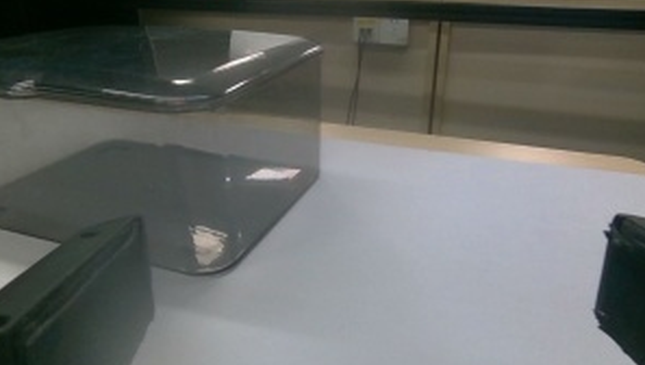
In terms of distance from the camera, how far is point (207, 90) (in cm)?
22.6

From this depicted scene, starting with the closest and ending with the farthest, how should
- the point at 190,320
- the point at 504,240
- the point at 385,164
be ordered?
the point at 190,320 → the point at 504,240 → the point at 385,164

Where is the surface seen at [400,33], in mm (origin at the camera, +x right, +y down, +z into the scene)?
(238, -451, 1443)

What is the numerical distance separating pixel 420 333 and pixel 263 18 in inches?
58.92

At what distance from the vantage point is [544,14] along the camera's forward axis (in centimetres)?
101.1

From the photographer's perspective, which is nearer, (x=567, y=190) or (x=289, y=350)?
(x=289, y=350)

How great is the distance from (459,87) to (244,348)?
1414mm

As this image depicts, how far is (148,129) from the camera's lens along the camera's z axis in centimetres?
22.8

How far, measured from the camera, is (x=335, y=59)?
155.1 cm

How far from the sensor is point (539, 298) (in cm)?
23.9

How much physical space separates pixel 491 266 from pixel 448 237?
1.39 inches

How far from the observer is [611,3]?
96.5cm

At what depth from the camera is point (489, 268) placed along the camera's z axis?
0.862 feet

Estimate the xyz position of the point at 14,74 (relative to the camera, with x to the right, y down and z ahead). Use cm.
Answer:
(-16.1, -5.6, 25.0)

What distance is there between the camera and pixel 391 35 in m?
1.452

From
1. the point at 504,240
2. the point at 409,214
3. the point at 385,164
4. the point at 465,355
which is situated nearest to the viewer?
the point at 465,355

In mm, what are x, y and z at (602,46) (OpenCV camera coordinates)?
(790, -383, 1321)

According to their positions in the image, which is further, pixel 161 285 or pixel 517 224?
pixel 517 224

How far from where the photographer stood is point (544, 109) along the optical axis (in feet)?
4.720

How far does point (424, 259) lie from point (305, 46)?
162 mm

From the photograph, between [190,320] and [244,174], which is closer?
[190,320]

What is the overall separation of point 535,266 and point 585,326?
0.051 meters

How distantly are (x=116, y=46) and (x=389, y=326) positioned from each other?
0.808ft
